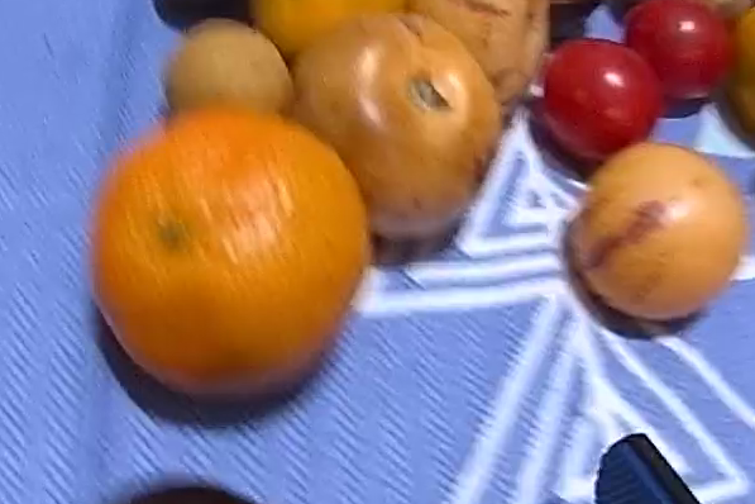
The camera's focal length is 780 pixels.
(1) If the image is revealed gradually from the bottom up, which of the yellow-orange tomato-like fruit near (402, 123) or the large orange near (232, 250) appears last?
Solution: the yellow-orange tomato-like fruit
(2) In this frame rotated by 180 degrees, is the large orange near (232, 250) to the right or left of the yellow-orange tomato-like fruit near (402, 123)?
Solution: right
(3) If you cropped inward from the left edge of this photo, which would be cut off first, the yellow-orange tomato-like fruit near (402, 123) or the large orange near (232, 250)?
Solution: the large orange
